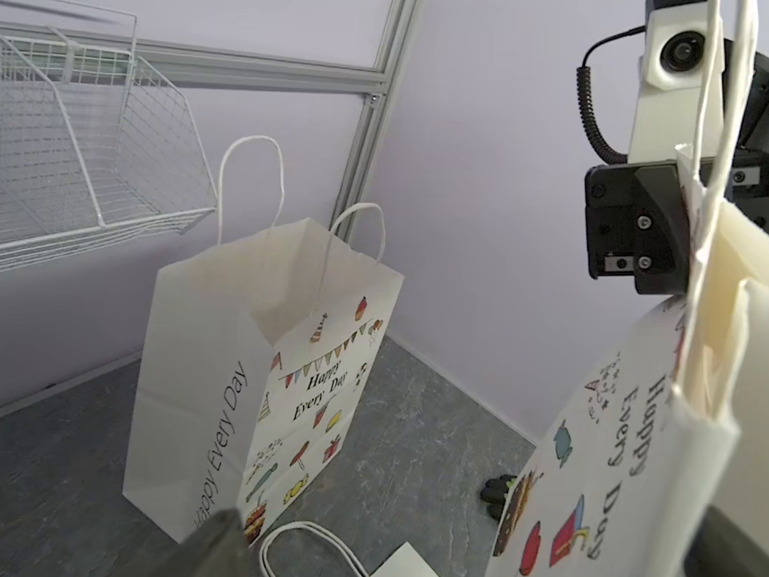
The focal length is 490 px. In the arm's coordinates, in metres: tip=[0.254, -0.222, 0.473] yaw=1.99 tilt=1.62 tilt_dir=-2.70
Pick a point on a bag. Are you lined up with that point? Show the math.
Bag: at (251, 410)
Going straight down, the gripper lands: below the picture
Offset right in the picture: about -0.101 m
Offset up in the picture: about 0.269 m
Picture right, in the arm's axes = (cos(yaw), sin(yaw)) = (cos(1.99), sin(1.99)) = (-0.407, 0.913)
Picture up, in the arm's axes = (-sin(yaw), cos(yaw)) = (-0.913, -0.407)
Move = offset right * picture right + offset up * picture up = -0.101 * (-0.407, 0.913) + 0.269 * (-0.913, -0.407) = (-0.204, -0.202) m
Goal = tip + move = (0.254, -0.222) + (-0.204, -0.202) = (0.050, -0.424) m
Length of the move = sqrt((-0.204)^2 + (-0.202)^2) = 0.287 m
Lined up (within 0.02 m)? 0.287 >= 0.02, so no
